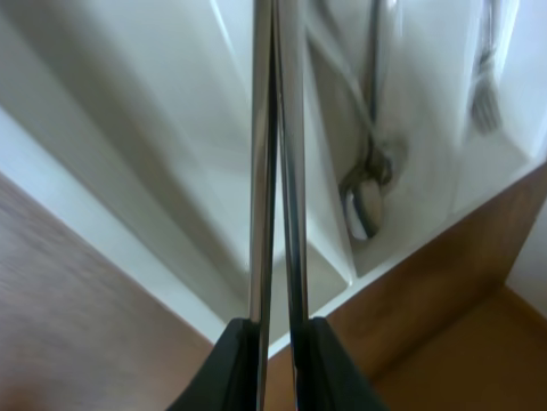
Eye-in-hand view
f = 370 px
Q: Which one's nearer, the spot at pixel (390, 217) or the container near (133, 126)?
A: container near (133, 126)
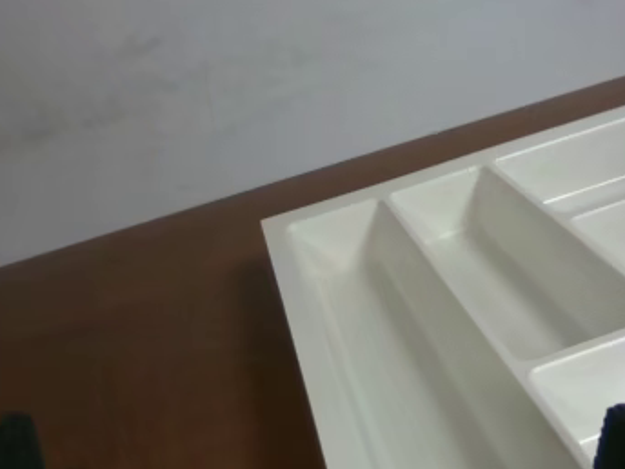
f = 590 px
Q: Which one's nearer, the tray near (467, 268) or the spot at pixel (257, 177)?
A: tray near (467, 268)
